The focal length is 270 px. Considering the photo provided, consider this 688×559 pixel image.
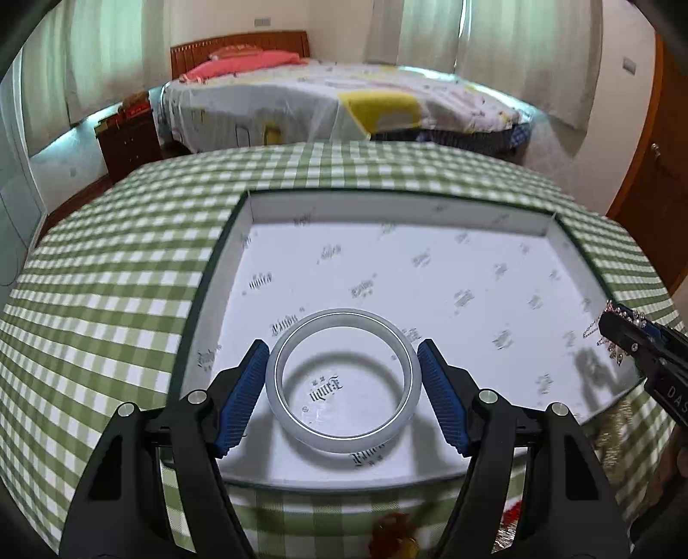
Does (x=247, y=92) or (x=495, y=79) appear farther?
(x=495, y=79)

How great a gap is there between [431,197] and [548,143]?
5.216 ft

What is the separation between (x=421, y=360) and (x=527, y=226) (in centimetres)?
23.2

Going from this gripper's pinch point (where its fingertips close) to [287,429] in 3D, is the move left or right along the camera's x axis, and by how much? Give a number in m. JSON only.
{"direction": "left", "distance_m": 0.024}

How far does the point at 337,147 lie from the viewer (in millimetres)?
384

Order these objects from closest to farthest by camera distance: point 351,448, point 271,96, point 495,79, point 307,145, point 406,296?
1. point 351,448
2. point 406,296
3. point 307,145
4. point 271,96
5. point 495,79

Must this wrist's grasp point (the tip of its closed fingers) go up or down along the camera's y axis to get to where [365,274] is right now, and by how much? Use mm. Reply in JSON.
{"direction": "up", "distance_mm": 37}

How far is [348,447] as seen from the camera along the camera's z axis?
90mm

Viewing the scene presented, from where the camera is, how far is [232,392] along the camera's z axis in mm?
75

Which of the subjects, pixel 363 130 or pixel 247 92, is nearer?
pixel 363 130

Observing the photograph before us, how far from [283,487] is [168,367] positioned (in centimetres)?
10.2

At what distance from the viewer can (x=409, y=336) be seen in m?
0.160

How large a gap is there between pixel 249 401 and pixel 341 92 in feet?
1.669

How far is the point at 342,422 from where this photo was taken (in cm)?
12.2

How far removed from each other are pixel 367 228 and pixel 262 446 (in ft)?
0.611

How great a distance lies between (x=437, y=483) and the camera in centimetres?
10.1

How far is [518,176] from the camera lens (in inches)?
16.55

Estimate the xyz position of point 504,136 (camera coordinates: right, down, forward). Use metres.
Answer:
(0.753, -0.666, 0.949)

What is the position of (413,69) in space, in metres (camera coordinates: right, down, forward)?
(0.473, -1.430, 1.361)

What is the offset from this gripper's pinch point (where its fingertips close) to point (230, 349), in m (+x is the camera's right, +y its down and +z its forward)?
(-0.070, 0.009, 0.017)

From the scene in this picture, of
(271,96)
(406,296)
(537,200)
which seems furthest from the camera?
(271,96)

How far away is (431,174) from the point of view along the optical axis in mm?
297

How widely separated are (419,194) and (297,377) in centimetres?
17.8

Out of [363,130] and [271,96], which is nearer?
[363,130]

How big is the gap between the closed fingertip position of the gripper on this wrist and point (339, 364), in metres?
0.022

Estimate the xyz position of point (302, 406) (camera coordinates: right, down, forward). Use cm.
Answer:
(-2.2, 6.8, 12.7)

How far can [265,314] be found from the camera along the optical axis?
0.166 m
